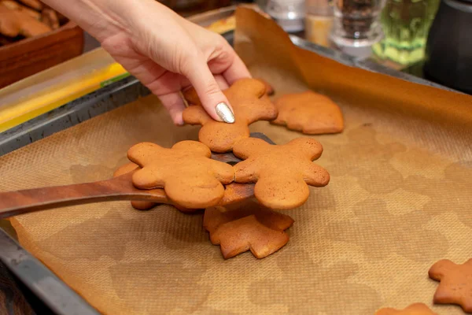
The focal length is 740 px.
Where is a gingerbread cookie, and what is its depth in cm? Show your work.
Location: (182, 172)
Opposite edges: (127, 156), (230, 182)
Span in the image = √((230 - 127)² + (182 - 156)²) = 106 px
True span ≈ 8.2 cm
Depth = focal length × true span / span in the image = 740 × 8.2 / 106 = 57.2 cm
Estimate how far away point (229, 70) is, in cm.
73.3
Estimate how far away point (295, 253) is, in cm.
59.3
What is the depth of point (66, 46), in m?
0.799
